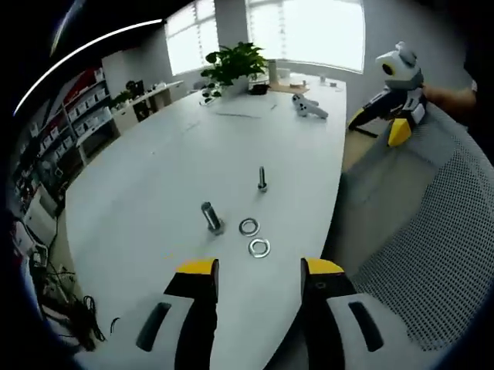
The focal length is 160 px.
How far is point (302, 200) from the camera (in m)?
0.318
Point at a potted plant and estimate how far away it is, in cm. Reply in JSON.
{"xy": [241, 62], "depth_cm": 73.0}
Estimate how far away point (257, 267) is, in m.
0.234
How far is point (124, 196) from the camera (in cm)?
36.0
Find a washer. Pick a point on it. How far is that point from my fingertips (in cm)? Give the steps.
Where the fingertips would meet: at (253, 250), depth ≈ 12.4 cm
Washer: at (258, 254), depth ≈ 24.8 cm
Ahead = object depth - fingertip depth = 24.8 - 12.4 = 12.4 cm
Right of the fingertips ≈ 0.4 cm
Down from the fingertips ≈ 5.8 cm
Straight-line distance = √(ahead² + right² + down²) = √(12.4² + 0.4² + 5.8²) = 13.7 cm
